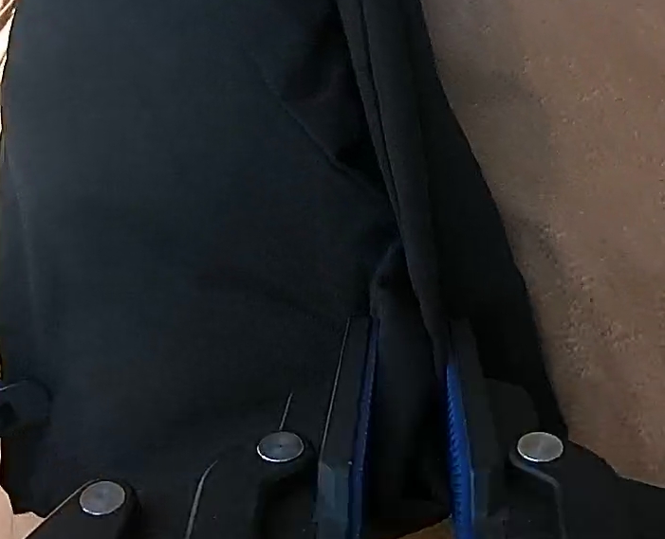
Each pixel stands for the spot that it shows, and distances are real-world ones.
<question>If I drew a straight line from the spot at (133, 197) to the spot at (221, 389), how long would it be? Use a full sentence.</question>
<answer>The spot at (133, 197) and the spot at (221, 389) sit about 0.072 metres from each other.</answer>
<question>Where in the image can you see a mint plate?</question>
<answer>I don't see a mint plate.</answer>
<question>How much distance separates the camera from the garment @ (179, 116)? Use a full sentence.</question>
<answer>The garment @ (179, 116) sits 0.183 metres from the camera.</answer>
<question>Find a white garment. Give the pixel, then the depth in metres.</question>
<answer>This photo doesn't show any white garment.</answer>
